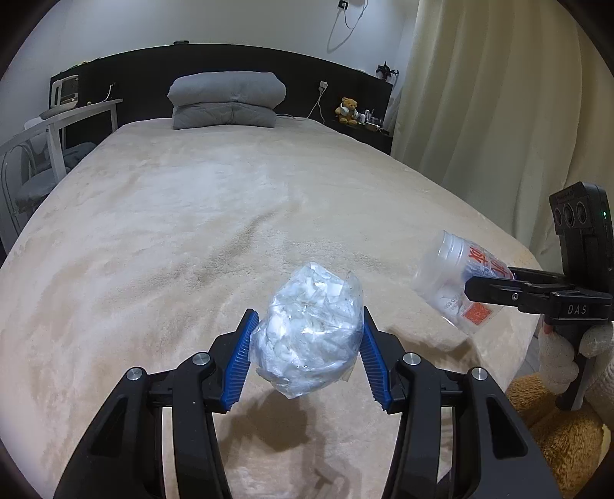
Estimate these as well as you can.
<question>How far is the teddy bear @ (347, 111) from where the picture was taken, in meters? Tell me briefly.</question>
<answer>Relative to the camera, the teddy bear @ (347, 111) sits at a depth of 1.757 m.</answer>
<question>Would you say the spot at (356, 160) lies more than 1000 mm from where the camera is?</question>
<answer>No.</answer>
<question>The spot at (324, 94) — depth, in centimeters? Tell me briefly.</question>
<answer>The spot at (324, 94) is at a depth of 167.0 cm.</answer>
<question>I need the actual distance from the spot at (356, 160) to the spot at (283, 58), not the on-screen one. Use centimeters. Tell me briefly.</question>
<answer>As the crow flies, the spot at (356, 160) to the spot at (283, 58) is 129.5 cm.</answer>
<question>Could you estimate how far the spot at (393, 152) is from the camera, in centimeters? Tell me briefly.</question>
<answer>Relative to the camera, the spot at (393, 152) sits at a depth of 189.3 cm.</answer>
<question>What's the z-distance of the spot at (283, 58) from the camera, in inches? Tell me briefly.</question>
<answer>The depth of the spot at (283, 58) is 52.7 in.</answer>
